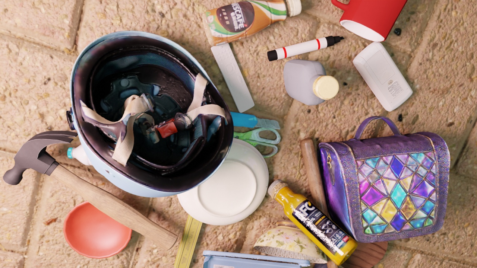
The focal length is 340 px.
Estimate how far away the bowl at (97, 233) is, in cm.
65.1
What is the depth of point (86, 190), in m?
0.579
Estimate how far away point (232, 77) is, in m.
0.618
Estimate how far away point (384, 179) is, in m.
0.589
